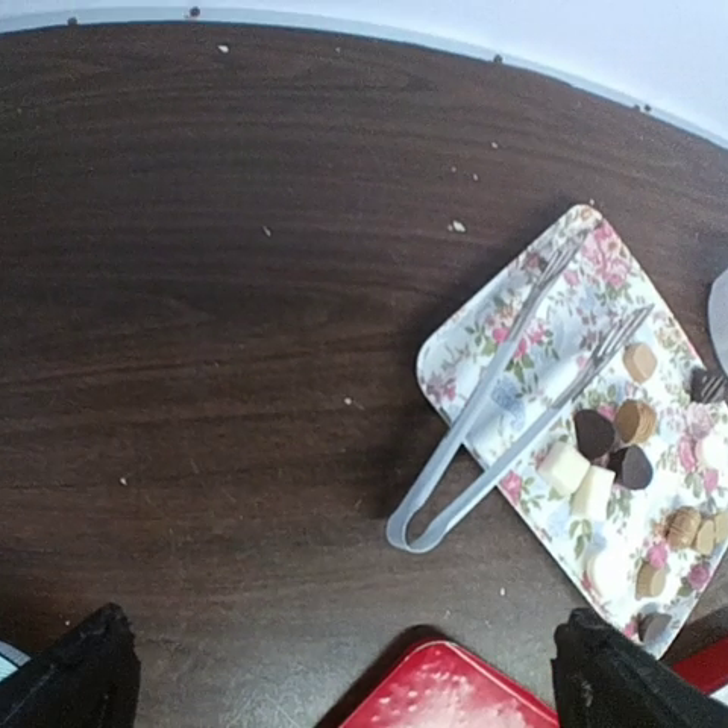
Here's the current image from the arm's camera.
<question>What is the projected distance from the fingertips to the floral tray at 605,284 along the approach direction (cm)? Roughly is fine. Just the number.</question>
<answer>29</answer>
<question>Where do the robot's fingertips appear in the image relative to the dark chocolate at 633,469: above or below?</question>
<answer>Below.</answer>
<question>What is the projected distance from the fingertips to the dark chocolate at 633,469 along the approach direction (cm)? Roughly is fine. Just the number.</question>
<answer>19</answer>
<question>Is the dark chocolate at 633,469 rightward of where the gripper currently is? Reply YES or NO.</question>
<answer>YES.</answer>
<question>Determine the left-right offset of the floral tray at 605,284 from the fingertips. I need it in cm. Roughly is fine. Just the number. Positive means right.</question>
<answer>20</answer>
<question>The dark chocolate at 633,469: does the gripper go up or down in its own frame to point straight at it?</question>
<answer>down</answer>
